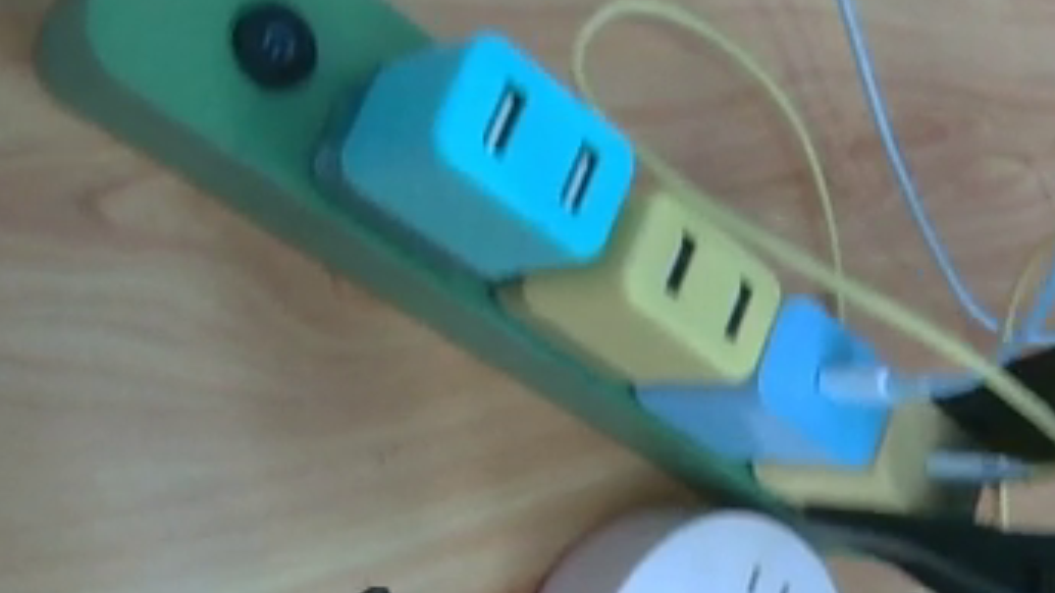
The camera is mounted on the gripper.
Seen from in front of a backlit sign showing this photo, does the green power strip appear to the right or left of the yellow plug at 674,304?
left
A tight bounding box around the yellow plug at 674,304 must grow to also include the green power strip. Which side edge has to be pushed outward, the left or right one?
left
